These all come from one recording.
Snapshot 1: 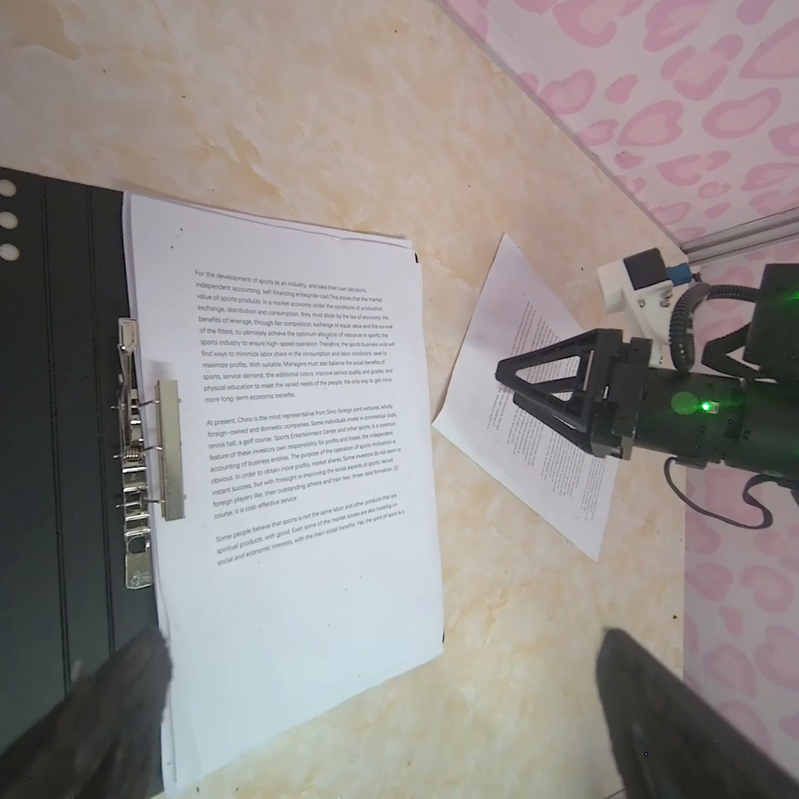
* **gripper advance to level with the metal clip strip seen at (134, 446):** 144mm
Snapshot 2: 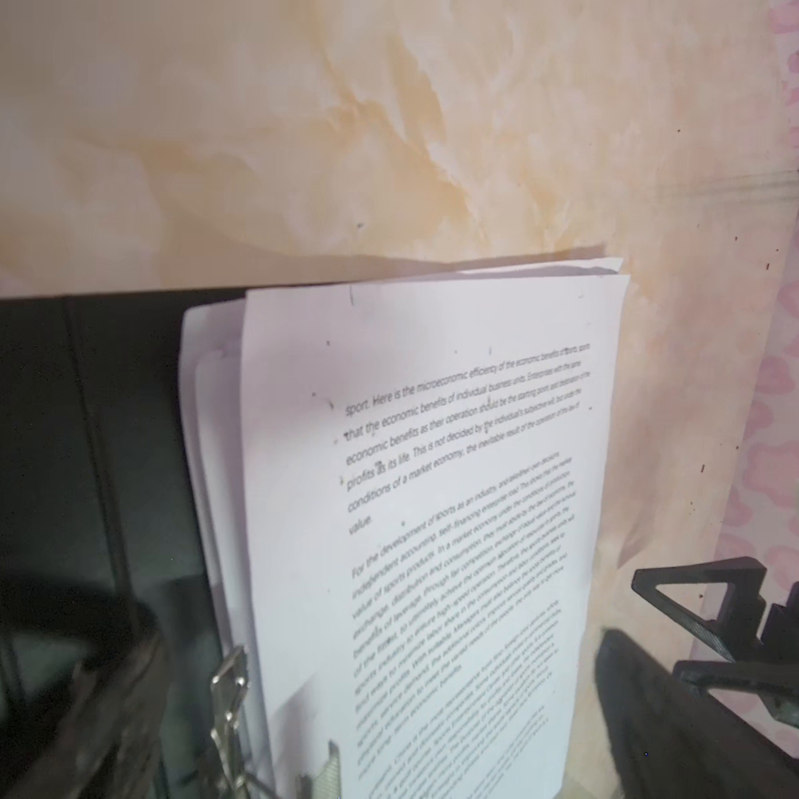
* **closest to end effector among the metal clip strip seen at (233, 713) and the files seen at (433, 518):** The metal clip strip
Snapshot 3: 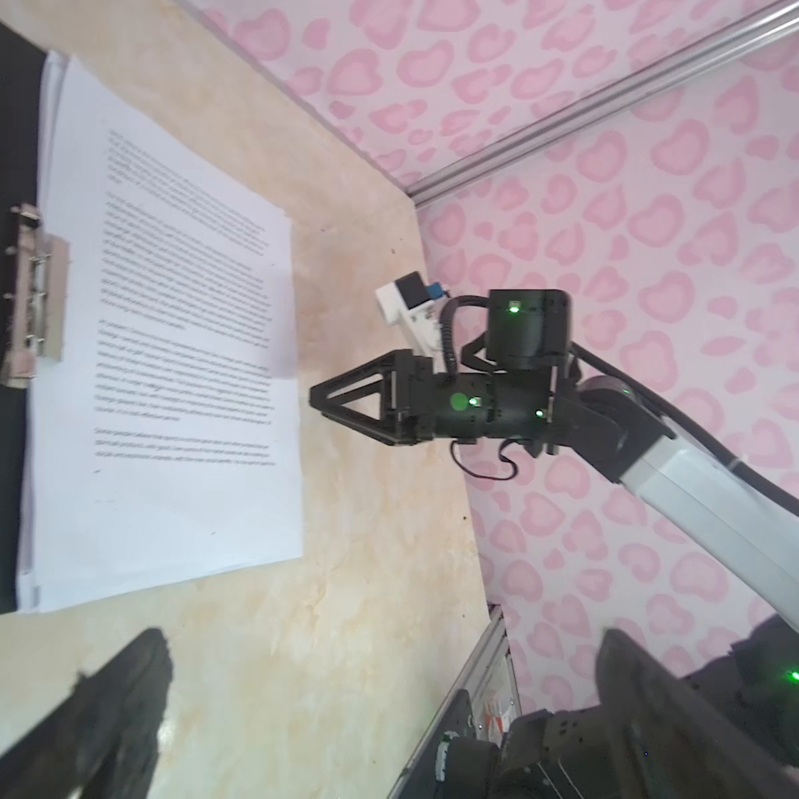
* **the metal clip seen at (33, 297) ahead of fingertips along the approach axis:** 183mm
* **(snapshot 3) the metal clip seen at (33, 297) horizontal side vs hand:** Left
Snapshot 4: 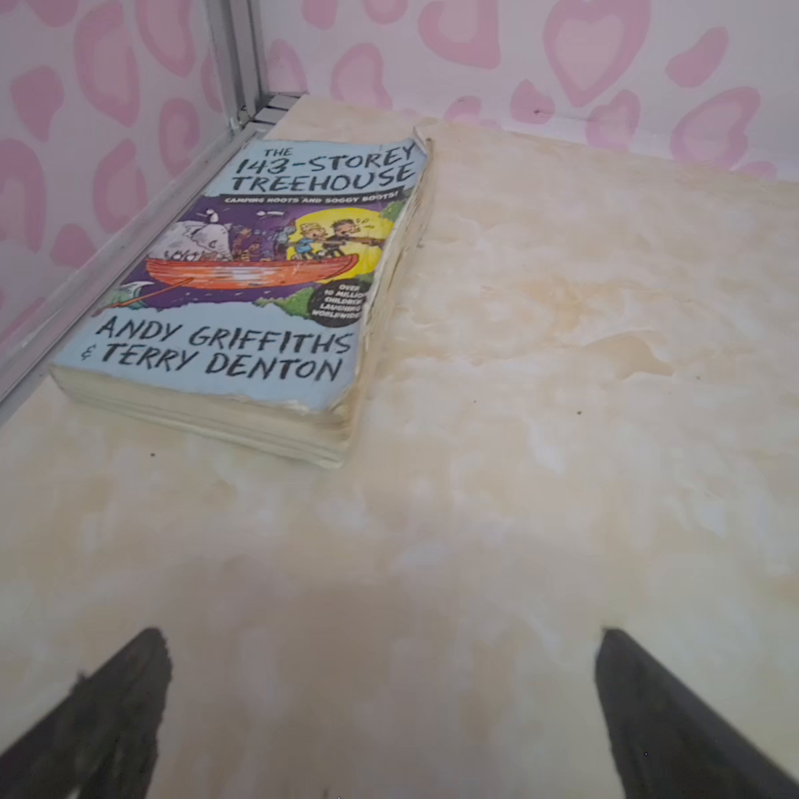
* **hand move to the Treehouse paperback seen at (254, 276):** 55mm left, 42mm up and 151mm forward
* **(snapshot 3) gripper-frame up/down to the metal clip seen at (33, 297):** 25mm up
